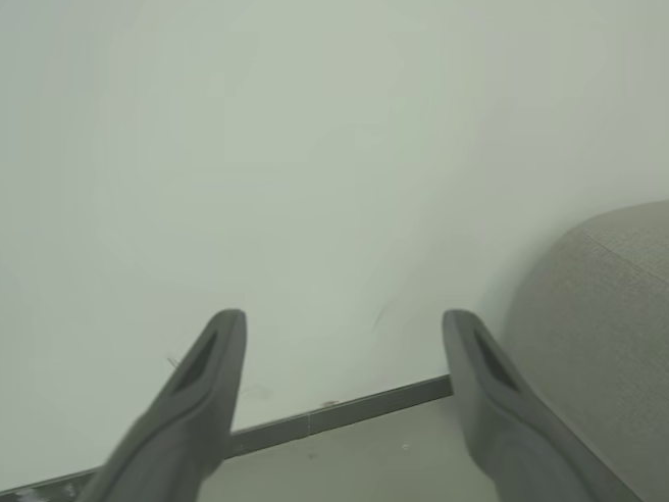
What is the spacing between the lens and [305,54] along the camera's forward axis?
0.438 meters

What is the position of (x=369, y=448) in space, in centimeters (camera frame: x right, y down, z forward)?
(5.0, 27.0, 68.0)

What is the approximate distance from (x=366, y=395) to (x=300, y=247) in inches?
11.29

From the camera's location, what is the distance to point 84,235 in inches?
17.83

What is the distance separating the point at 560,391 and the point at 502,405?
1.958 feet

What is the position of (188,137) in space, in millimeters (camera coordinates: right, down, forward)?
(-126, -100, 441)

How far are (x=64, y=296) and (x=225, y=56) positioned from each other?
0.269 meters

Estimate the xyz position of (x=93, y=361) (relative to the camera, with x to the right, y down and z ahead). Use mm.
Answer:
(-249, 115, 525)

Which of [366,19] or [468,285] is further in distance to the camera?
[468,285]

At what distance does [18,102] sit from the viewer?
383 millimetres

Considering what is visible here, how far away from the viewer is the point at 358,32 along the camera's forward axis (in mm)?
443

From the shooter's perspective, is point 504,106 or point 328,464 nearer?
point 504,106

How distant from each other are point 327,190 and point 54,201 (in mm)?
248

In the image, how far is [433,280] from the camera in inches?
25.34

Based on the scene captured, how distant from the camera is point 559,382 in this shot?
60.1 centimetres

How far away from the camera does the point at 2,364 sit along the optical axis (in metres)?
0.489

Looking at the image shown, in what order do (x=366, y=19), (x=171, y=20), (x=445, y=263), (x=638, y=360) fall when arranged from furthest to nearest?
(x=445, y=263), (x=638, y=360), (x=366, y=19), (x=171, y=20)

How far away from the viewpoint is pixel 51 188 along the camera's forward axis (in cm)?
42.3

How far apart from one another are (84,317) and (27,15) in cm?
27.3

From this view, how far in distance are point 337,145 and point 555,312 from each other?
1.119ft

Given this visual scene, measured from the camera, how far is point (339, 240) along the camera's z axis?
55.6cm

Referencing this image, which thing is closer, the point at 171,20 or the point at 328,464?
the point at 171,20

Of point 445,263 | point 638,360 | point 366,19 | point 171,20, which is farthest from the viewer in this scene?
point 445,263
